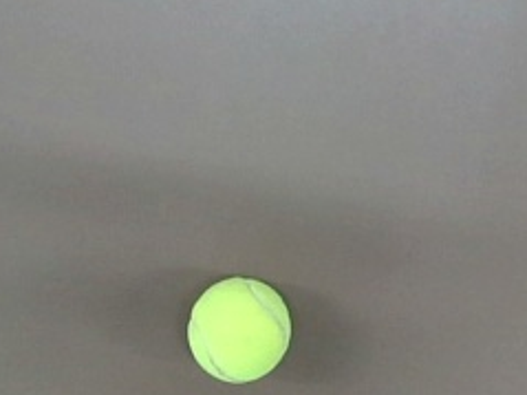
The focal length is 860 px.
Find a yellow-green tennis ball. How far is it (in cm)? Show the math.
Pixel: (241, 325)
Endpoints: (239, 276), (239, 382)
Span in pixels = 382 - 276 = 106 px
Physical span ≈ 6.5 cm
Distance from the camera = focal length × physical span / span in pixels = 860 × 6.5 / 106 = 52.7 cm
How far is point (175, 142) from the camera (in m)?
0.544
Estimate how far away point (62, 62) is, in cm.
53.3
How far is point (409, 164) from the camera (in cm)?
55.0
